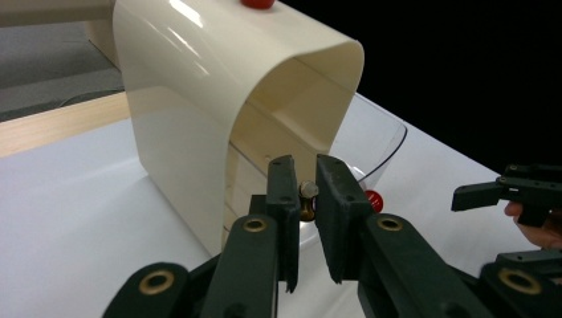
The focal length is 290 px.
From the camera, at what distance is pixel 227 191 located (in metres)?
0.20

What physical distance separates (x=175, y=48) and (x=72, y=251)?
22.2 cm

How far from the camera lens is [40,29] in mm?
1996

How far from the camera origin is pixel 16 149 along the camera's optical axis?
361 millimetres

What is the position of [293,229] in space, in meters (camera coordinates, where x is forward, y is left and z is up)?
(0.079, -0.003, -0.019)

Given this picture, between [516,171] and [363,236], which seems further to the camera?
[516,171]

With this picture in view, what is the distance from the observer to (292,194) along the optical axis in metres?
0.08

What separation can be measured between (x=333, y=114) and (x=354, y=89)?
3.1 centimetres

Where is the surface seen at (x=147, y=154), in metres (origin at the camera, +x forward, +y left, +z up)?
(0.289, 0.134, 0.005)

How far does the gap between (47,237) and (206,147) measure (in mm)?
214

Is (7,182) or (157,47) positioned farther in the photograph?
(7,182)

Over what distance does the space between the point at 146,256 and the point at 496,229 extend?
43.4 centimetres

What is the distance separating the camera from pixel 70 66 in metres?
1.75

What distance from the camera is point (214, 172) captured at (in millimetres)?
187

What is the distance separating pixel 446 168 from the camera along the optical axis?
462 mm

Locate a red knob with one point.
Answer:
(371, 199)

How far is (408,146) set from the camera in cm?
48.9

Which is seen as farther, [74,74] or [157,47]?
[74,74]

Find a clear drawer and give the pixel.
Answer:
(387, 141)
